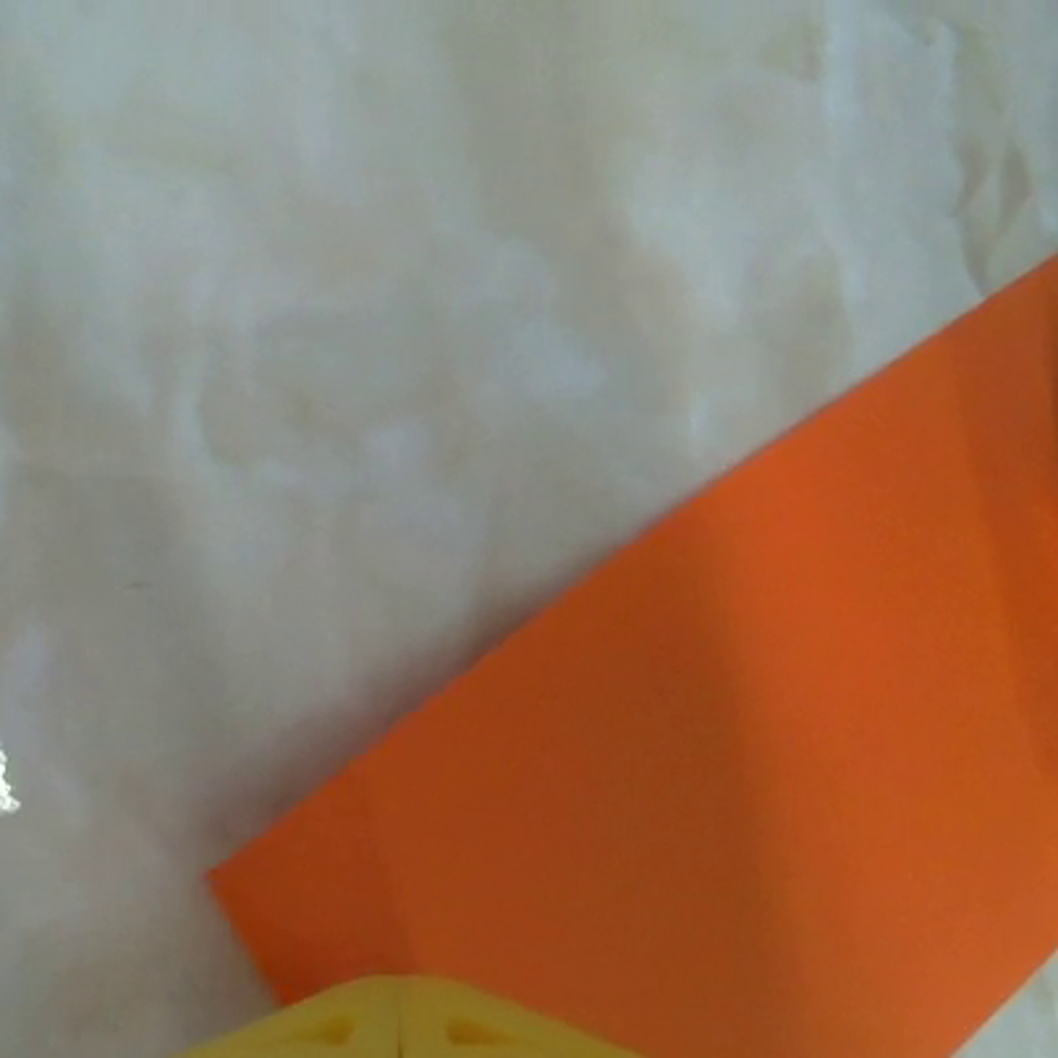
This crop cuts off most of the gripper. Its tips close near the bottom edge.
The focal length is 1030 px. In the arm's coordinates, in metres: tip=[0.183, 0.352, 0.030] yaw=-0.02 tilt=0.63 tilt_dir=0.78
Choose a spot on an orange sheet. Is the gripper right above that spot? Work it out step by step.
Orange sheet: at (779, 800)
Going straight down, the gripper lands at: (307, 955)
Offset right in the picture ≈ 0.072 m
Offset up in the picture ≈ 0.012 m
Picture right, in the arm's axes = (cos(yaw), sin(yaw)) = (cos(-0.02), sin(-0.02)) = (1.000, -0.020)
Picture up, in the arm's axes = (-sin(yaw), cos(yaw)) = (0.020, 1.000)
Move = offset right * picture right + offset up * picture up = 0.072 * (1.000, -0.020) + 0.012 * (0.020, 1.000) = (0.072, 0.011) m
Target = tip + move = (0.183, 0.352) + (0.072, 0.011) = (0.255, 0.363) m
Distance to move = sqrt(0.072^2 + 0.011^2) = 0.073 m
Lined up (within 0.02 m)? 0.073 >= 0.02, so no
